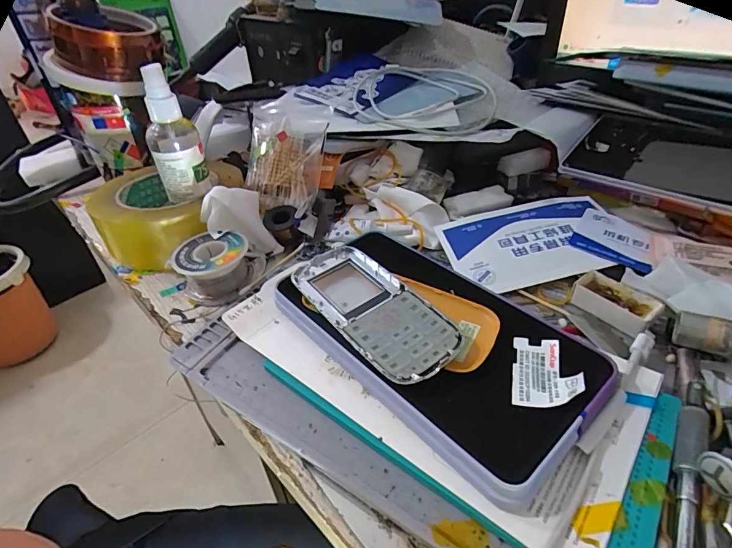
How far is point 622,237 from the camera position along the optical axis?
0.997 feet

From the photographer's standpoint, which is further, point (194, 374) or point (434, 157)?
point (434, 157)

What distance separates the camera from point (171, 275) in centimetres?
32.9

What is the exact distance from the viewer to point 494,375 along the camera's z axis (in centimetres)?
21.1

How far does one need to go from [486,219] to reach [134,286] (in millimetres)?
282

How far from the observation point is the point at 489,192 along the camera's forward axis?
357 mm

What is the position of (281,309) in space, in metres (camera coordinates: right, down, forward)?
(-0.055, 0.023, 0.268)

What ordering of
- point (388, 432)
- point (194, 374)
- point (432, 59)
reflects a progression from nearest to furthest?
1. point (388, 432)
2. point (194, 374)
3. point (432, 59)

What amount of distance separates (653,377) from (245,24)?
65.3 centimetres

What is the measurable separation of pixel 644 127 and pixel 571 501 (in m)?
0.364

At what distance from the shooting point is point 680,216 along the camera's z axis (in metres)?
0.323

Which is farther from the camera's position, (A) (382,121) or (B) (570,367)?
(A) (382,121)

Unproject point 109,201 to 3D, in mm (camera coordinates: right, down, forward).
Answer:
(-205, -58, 333)

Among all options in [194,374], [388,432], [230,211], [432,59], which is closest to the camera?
[388,432]

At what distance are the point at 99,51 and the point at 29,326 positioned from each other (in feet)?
4.028

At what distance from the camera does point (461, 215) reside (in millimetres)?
344

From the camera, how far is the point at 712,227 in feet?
0.996

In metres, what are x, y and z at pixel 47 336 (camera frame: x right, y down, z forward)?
(-0.971, 0.192, 1.274)

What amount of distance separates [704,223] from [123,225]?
0.450m

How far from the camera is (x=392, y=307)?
24.1cm

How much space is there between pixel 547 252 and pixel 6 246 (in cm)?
147.6

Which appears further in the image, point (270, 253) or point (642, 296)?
point (270, 253)

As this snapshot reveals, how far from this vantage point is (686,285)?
24.5 cm
